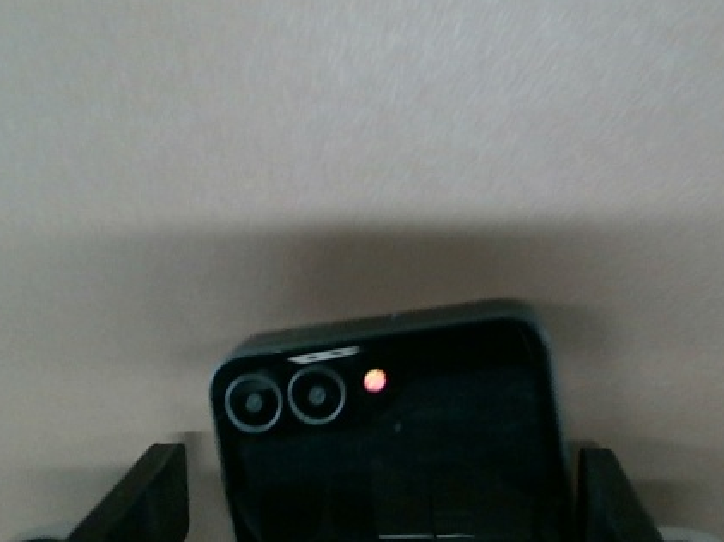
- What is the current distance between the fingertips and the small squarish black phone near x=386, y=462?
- It measures 0.033 meters.
